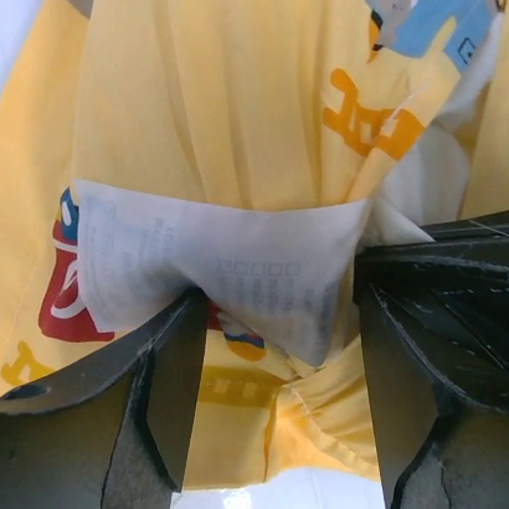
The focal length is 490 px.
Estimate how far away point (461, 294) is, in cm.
12.6
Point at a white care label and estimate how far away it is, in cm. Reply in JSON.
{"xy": [272, 268], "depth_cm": 12.3}
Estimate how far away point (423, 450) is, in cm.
8.2
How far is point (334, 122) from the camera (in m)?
0.123
